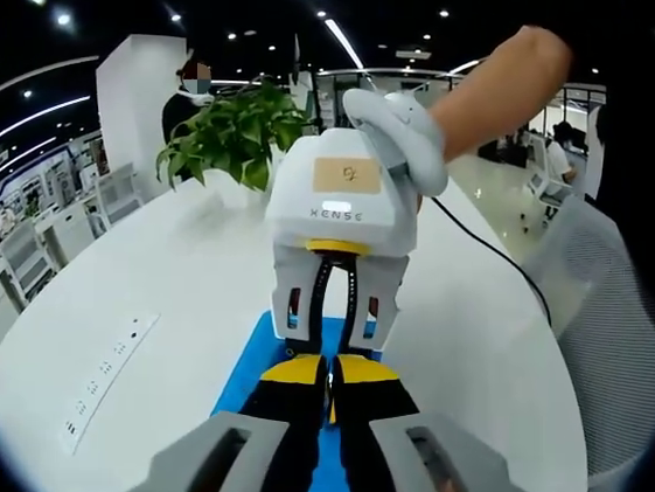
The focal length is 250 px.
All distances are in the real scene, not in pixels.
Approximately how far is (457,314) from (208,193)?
0.862 metres

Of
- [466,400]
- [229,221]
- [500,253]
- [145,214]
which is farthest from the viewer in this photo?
[145,214]

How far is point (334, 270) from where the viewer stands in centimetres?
38.4

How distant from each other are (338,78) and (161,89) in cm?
450.7

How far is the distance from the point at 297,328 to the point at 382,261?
6.9 cm

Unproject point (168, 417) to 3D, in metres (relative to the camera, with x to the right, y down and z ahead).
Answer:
(-0.170, 0.185, 0.174)

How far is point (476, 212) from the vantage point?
1.710ft

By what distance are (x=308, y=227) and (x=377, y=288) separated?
0.077 metres

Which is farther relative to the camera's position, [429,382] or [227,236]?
[227,236]

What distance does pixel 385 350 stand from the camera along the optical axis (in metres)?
0.253

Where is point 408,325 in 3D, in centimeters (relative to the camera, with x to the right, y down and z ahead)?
(9.8, 9.7, 27.8)

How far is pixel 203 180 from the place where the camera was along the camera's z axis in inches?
21.91

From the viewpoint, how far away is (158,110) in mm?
2297

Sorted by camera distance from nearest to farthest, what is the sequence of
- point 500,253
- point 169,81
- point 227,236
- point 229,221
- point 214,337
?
point 214,337 → point 500,253 → point 227,236 → point 229,221 → point 169,81

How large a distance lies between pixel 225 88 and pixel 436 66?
194.01 inches

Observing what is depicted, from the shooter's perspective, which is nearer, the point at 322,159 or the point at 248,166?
the point at 322,159

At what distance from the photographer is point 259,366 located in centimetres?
21.7

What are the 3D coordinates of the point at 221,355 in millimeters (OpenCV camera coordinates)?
(-127, 131, 254)

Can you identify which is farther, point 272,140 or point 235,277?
point 272,140

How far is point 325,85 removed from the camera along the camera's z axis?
544.3 centimetres

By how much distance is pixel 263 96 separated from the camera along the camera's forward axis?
53.3 cm

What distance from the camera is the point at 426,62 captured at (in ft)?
14.062

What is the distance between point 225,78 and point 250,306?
18.817ft
